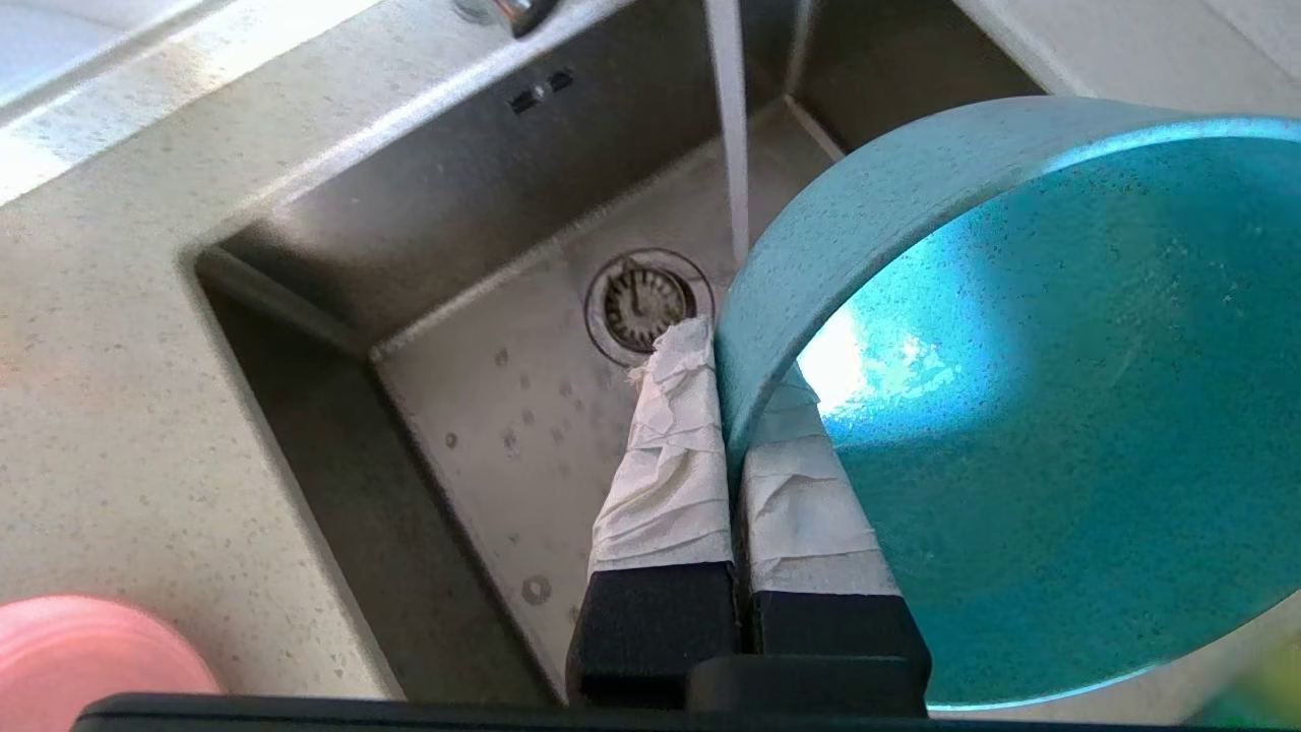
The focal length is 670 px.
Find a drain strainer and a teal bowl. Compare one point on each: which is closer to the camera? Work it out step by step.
Drain strainer: pixel (647, 293), depth ≈ 58.3 cm
Teal bowl: pixel (1018, 283), depth ≈ 14.7 cm
Depths: 14.7 < 58.3
Closer to the camera: teal bowl
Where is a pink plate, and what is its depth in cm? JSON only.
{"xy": [87, 649], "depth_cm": 31.3}
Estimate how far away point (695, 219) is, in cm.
59.8
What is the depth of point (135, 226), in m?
0.40
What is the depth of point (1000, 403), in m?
0.16
